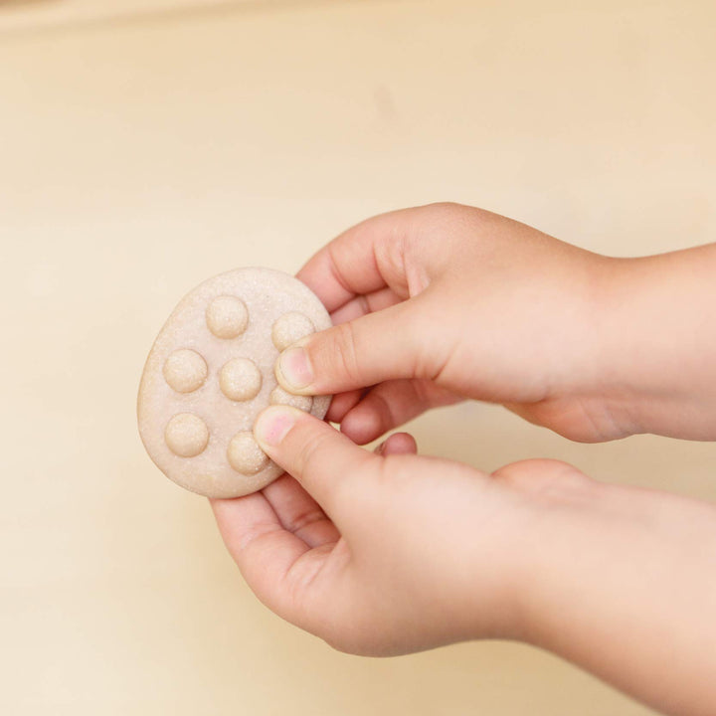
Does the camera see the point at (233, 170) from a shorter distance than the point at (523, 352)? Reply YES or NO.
NO.
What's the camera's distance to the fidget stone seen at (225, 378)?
Around 30.1 cm.
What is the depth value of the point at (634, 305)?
Around 27.9 cm.
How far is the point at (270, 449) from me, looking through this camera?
Around 29.2 cm.
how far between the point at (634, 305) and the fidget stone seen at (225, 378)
Around 9.8 cm.
